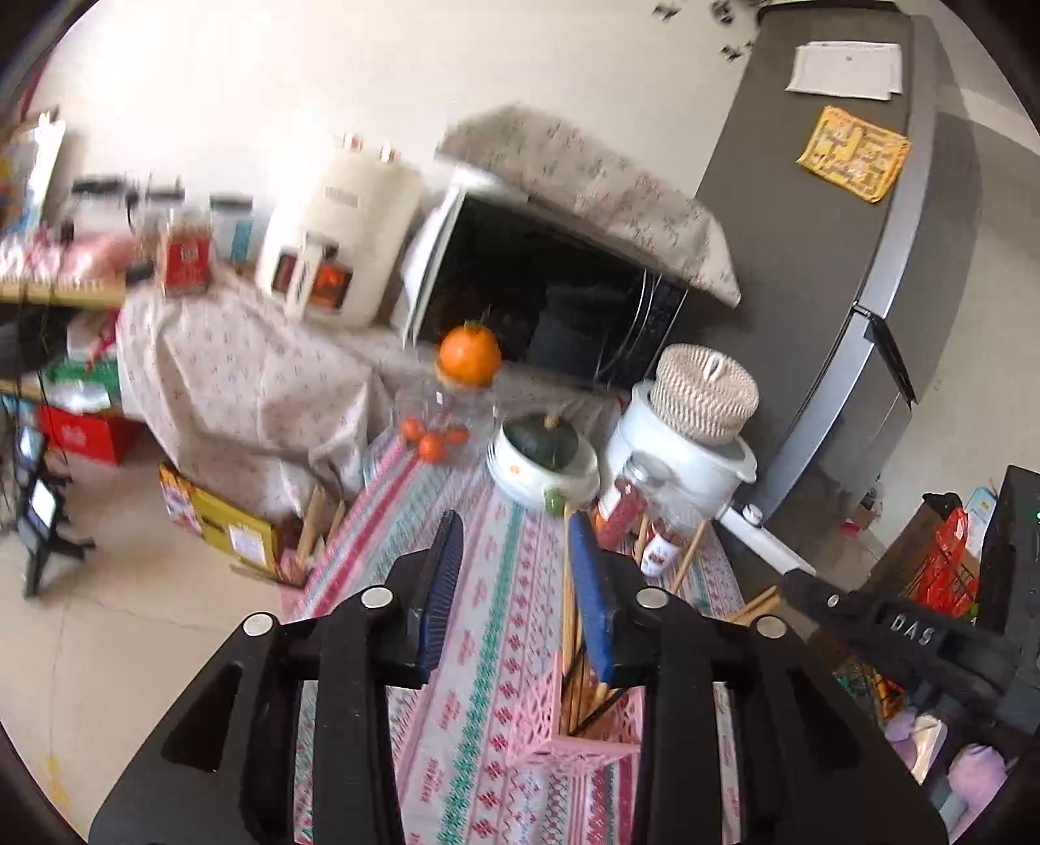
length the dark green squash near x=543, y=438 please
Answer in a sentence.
I'd put the dark green squash near x=543, y=438 at 10.5 cm.
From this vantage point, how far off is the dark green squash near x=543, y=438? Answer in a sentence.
Its depth is about 55.3 cm.
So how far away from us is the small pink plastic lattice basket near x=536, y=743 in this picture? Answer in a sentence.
The depth is 21.5 cm.
